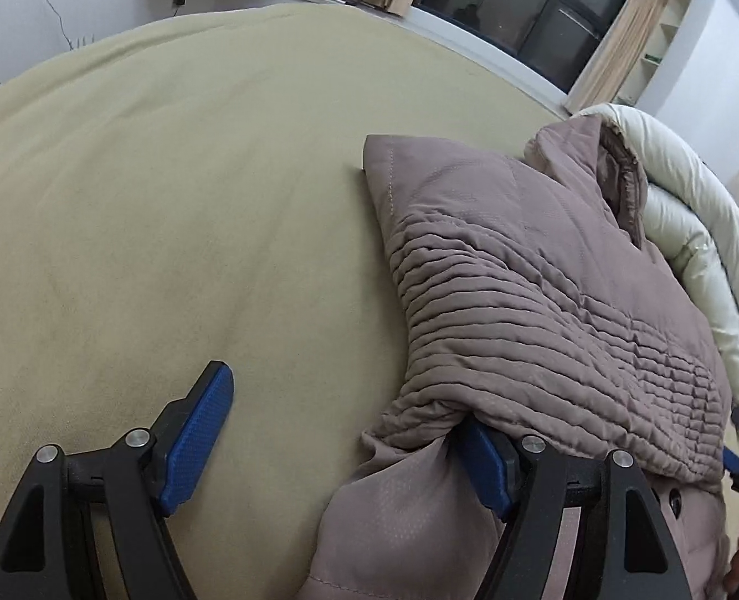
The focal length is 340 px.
From the viewpoint of this photo, the coat seen at (539, 287) is 0.121 m away.
The spot at (435, 300) appears at a camera distance of 0.116 m.
The spot at (128, 101) sits 0.172 m from the camera.
The 3D distance between the coat seen at (539, 287) and the spot at (493, 455) comes to 0.071 m.
The spot at (292, 126) sits 0.222 m from the camera.
Judging by eye, the spot at (493, 455) is 0.075 m from the camera.
The 3D distance between the spot at (292, 126) and the spot at (435, 300) comes to 0.182 m.
